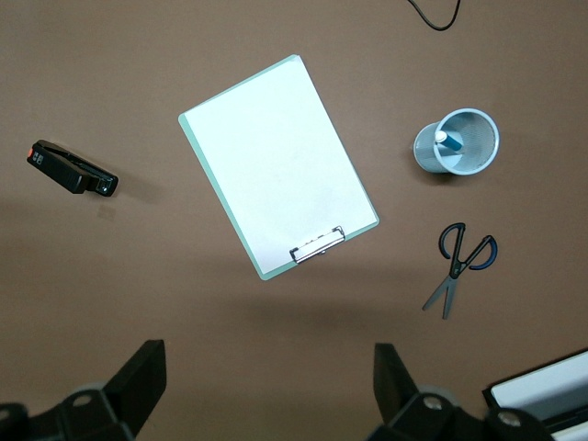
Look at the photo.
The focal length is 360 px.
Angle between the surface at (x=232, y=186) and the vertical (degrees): 89
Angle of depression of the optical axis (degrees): 85
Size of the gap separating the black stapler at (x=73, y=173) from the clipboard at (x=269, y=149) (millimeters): 133
